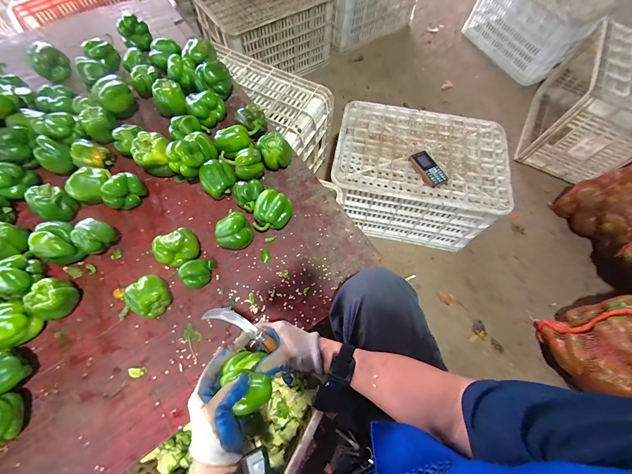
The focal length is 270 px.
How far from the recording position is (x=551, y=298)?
2.938 feet

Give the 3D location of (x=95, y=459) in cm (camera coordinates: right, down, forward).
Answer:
(-36.4, 36.6, 44.6)

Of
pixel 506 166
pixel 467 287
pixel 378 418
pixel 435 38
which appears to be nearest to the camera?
pixel 378 418

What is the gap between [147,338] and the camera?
0.529 meters

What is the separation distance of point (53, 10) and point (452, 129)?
4.858ft

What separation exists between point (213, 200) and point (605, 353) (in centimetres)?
106.5

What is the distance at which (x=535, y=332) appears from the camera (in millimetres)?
848

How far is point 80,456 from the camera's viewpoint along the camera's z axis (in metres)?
0.445

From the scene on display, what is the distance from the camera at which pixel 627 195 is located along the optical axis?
835 millimetres

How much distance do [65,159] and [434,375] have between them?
87.1 cm

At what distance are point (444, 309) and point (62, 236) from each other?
101.8 centimetres

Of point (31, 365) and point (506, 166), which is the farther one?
point (506, 166)

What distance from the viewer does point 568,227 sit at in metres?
0.969

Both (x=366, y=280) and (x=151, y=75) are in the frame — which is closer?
(x=366, y=280)

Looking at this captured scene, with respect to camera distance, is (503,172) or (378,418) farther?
(503,172)

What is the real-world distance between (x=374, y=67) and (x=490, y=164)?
2.817 ft

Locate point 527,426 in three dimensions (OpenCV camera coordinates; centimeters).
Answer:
(19.8, 17.8, 25.3)

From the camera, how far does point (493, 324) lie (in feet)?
2.853

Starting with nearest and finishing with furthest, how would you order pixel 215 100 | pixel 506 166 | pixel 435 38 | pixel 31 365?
1. pixel 31 365
2. pixel 215 100
3. pixel 506 166
4. pixel 435 38

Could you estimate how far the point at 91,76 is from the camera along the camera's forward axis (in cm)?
68.4

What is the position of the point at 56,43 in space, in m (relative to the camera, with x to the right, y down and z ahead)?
(-0.766, -0.569, 0.797)

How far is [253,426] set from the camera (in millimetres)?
574

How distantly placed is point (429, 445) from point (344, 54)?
1.536m
